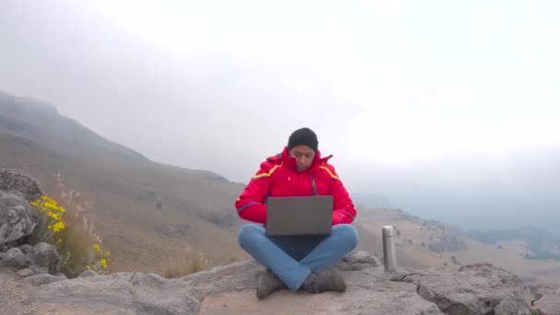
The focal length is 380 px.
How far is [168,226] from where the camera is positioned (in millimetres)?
24984

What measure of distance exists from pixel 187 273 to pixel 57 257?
2886mm

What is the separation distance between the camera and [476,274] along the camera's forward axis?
5074 mm

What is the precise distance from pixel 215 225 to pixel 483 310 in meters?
28.9

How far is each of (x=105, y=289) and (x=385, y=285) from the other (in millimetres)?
3240

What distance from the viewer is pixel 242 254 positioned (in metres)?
23.6

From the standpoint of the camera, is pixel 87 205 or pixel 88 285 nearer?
pixel 88 285

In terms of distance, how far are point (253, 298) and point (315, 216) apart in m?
1.19

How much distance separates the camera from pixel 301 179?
468 centimetres

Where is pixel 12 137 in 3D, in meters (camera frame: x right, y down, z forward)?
(-22.74, -1.68, 32.22)

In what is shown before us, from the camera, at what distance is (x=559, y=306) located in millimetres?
4453

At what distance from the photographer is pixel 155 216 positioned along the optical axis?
26.2 meters

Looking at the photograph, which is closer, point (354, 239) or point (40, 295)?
point (40, 295)

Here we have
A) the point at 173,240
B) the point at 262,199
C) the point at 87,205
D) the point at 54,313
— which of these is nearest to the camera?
the point at 54,313

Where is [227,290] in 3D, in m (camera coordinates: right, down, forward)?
(-0.65, 1.66, 4.72)

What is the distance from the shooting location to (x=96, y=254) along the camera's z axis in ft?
21.3

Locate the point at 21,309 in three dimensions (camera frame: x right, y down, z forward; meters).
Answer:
(-2.31, 1.36, 3.39)

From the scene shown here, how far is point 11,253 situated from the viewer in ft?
14.4

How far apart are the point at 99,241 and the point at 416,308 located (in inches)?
221

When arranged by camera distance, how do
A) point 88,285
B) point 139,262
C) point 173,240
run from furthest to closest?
point 173,240 > point 139,262 > point 88,285

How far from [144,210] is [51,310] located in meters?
24.9

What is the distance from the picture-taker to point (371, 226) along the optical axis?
72.3 meters

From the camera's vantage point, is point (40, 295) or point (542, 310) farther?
point (542, 310)
